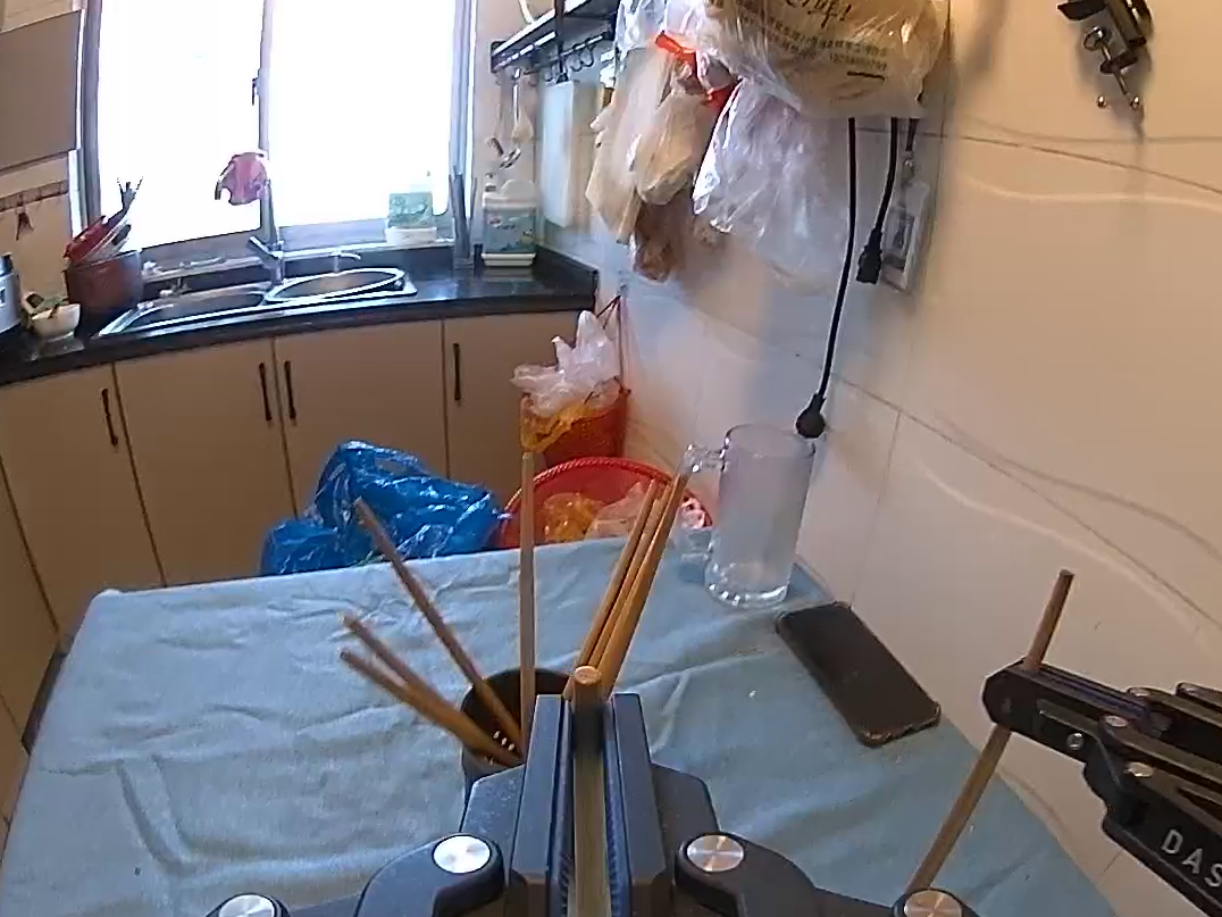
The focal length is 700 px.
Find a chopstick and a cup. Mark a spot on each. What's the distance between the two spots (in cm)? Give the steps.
Chopstick: at (426, 702), depth ≈ 28.9 cm
Cup: at (767, 467), depth ≈ 56.9 cm
Difference across the image ≈ 25.3 cm
Depth difference = 56.9 - 28.9 = 28.0 cm
Total distance = √(difference across the image² + depth difference²) = √(25.3² + 28.0²) = 37.7 cm
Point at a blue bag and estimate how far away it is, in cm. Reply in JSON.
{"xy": [426, 513], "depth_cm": 84.6}
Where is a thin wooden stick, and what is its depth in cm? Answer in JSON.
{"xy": [1032, 661], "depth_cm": 18.9}
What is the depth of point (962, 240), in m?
0.560
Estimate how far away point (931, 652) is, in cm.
68.4
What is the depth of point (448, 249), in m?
1.847
